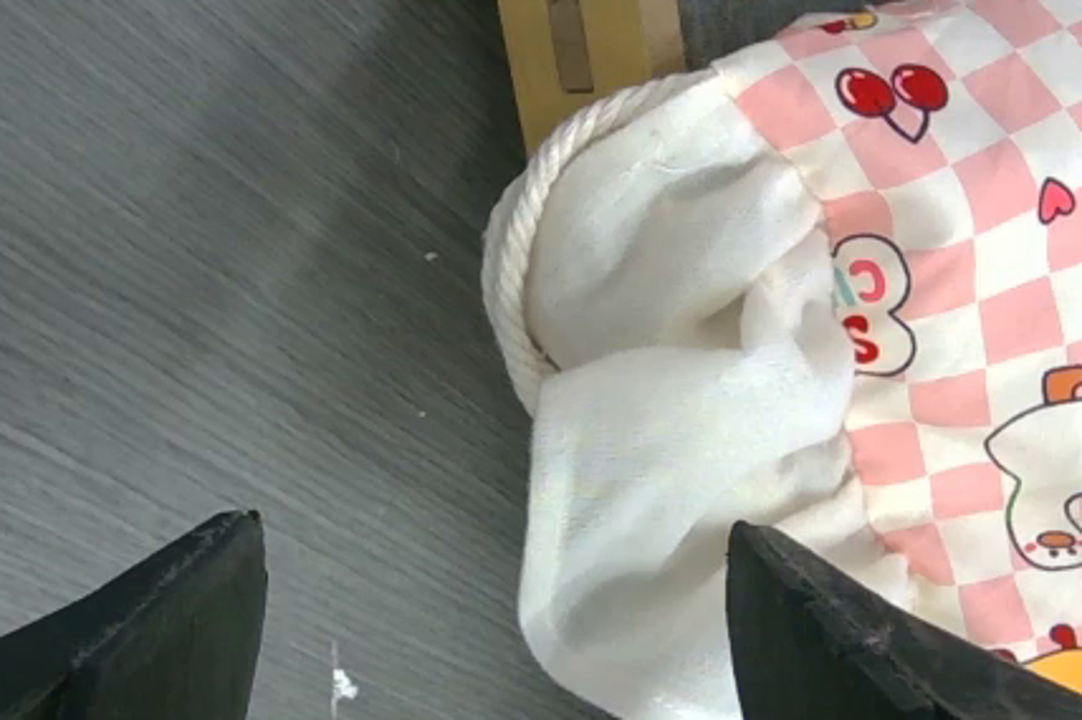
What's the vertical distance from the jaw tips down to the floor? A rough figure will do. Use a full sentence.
The fingertips are 6 in off the floor.
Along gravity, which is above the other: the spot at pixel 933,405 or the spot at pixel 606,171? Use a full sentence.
The one that's higher is the spot at pixel 933,405.
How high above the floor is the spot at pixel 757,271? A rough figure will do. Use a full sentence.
Relative to the floor, the height of the spot at pixel 757,271 is 5 in.
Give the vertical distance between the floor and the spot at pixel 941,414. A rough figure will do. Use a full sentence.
The spot at pixel 941,414 is 5 in above the floor.
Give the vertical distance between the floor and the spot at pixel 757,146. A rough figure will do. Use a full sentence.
Relative to the floor, the height of the spot at pixel 757,146 is 5 in.
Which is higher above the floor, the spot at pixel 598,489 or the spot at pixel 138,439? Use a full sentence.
The one that's higher is the spot at pixel 598,489.
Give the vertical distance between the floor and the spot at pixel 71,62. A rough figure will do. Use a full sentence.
The spot at pixel 71,62 is 0 in above the floor.
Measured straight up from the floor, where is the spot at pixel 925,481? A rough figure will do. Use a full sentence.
The spot at pixel 925,481 is 5 in above the floor.
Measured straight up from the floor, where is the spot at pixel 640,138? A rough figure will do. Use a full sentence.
Relative to the floor, the height of the spot at pixel 640,138 is 4 in.
